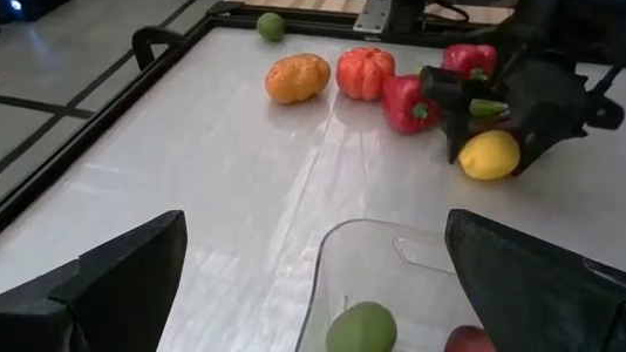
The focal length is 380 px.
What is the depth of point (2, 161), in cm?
185.5
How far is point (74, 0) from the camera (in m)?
3.38
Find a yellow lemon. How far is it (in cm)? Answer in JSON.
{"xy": [490, 153], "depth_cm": 38.9}
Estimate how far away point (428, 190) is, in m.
0.41
